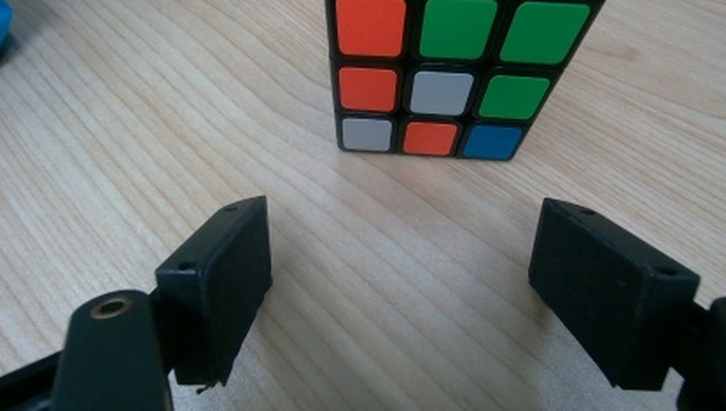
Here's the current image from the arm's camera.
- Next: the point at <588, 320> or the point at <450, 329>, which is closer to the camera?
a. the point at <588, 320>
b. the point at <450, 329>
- a
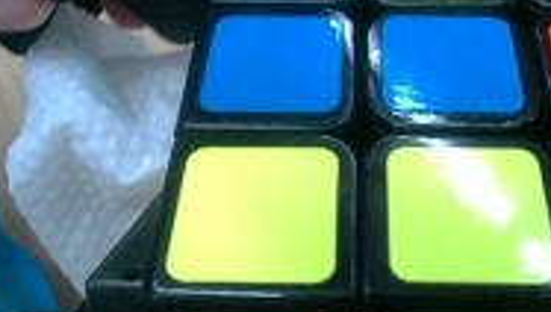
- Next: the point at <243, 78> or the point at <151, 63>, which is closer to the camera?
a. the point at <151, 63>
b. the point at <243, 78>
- b
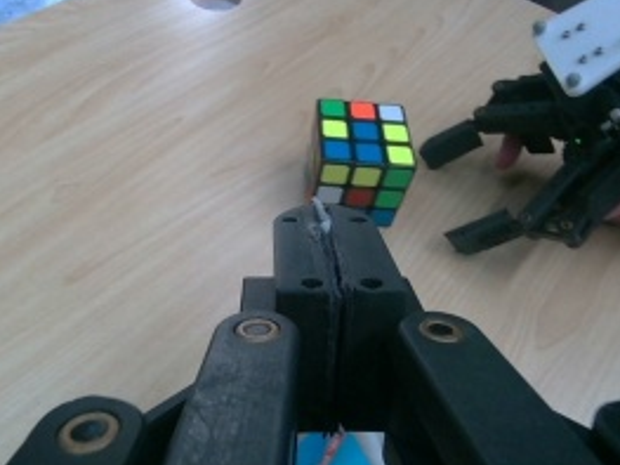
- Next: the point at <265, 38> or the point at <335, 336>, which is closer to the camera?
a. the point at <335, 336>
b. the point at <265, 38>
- a
